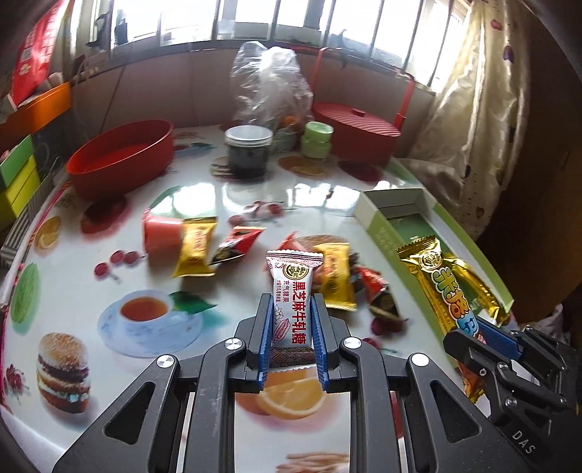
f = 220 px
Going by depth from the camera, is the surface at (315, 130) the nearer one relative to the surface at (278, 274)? No
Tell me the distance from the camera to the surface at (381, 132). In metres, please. Approximately 0.381 meters
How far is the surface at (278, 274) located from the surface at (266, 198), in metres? Approximately 0.191 meters
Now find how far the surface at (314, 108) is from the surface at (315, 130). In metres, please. Approximately 0.111 meters
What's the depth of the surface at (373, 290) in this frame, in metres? Approximately 0.202 meters
